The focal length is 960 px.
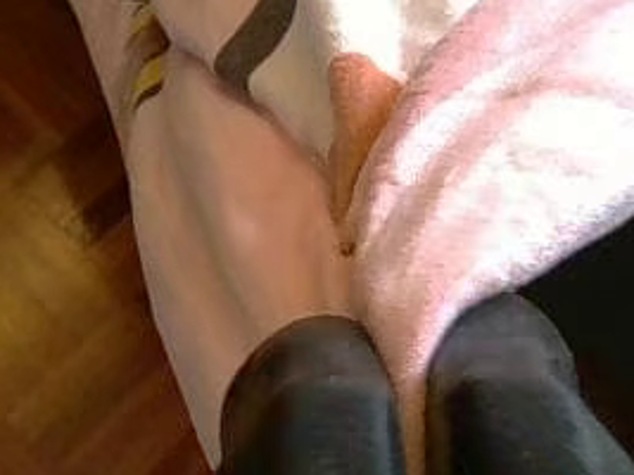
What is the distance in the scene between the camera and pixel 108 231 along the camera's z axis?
71.7 centimetres

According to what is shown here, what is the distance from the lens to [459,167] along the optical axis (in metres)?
0.09

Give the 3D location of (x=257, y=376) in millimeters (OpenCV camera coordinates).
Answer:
(-5, 11, 74)

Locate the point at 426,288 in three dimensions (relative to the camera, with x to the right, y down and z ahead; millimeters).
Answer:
(9, 4, 82)

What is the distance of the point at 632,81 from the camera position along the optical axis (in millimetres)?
101

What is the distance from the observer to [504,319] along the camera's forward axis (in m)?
0.08

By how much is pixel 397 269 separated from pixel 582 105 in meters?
0.03

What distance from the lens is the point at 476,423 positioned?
0.224ft

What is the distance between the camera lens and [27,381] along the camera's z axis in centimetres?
67.4

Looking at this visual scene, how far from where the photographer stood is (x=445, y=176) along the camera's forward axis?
0.09m

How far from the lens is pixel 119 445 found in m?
0.67

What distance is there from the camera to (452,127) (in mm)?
96

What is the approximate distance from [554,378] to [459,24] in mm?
52

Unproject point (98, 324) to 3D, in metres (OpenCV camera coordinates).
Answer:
(-0.161, 0.064, 0.696)
